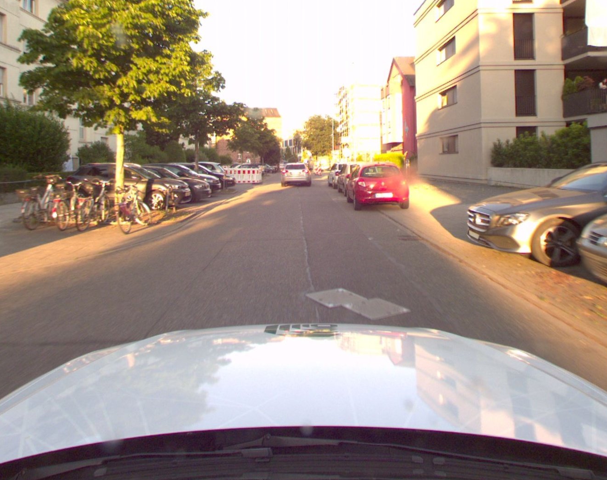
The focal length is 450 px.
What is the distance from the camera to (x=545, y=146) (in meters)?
17.4

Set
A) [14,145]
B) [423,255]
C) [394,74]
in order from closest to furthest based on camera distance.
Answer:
[423,255], [14,145], [394,74]

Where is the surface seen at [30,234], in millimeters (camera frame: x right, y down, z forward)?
(-6007, -135, 9874)

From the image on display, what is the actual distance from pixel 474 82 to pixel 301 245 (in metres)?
19.0

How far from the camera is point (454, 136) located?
26.7m

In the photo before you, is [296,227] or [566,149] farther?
[566,149]

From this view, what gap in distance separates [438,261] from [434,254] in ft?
2.42

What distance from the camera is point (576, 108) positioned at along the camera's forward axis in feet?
70.1

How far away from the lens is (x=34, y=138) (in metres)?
20.2

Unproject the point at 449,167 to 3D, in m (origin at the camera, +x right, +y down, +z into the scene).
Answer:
(9.10, -4.50, 27.76)

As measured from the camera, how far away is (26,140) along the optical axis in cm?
2018

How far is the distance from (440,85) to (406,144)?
72.4 feet

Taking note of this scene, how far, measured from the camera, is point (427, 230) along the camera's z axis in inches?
396

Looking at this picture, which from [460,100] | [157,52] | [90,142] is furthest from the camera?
[90,142]

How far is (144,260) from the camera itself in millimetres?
7612

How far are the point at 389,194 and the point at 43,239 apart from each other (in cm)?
924

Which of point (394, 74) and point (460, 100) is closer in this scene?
point (460, 100)

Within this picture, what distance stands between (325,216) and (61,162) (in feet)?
55.1

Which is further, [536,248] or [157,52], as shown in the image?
[157,52]

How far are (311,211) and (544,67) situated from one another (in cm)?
1647

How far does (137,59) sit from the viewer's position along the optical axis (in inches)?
445

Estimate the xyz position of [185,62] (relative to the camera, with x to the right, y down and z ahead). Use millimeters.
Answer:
(-3313, -4884, 11881)

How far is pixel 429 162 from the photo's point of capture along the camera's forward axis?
104ft
